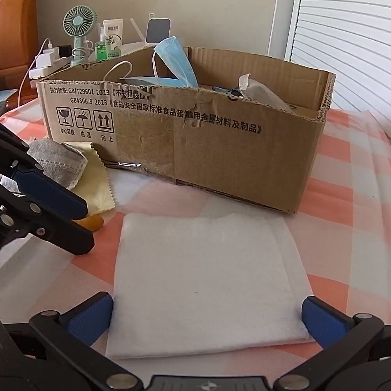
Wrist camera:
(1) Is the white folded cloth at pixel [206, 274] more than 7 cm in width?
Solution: Yes
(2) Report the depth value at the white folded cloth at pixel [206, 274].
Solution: ~16.7 cm
